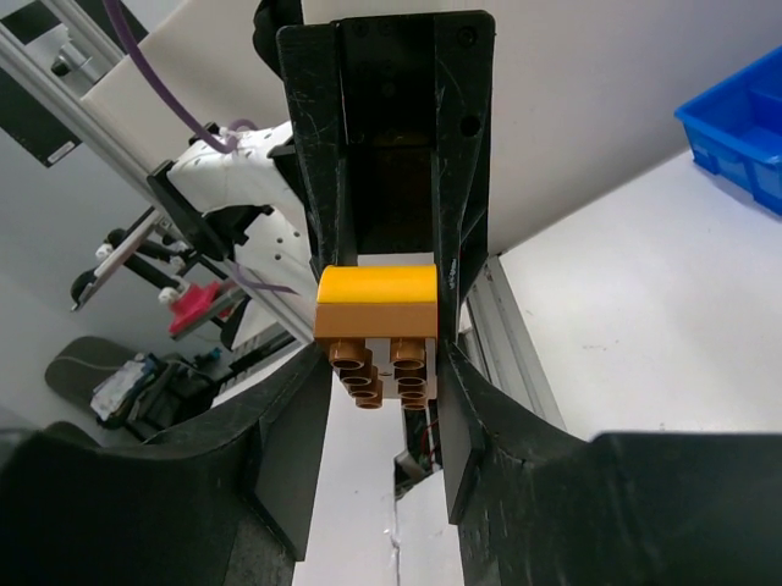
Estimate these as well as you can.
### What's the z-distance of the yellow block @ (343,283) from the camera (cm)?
12.7

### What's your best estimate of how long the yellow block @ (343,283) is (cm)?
3.1

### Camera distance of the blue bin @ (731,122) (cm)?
63.0

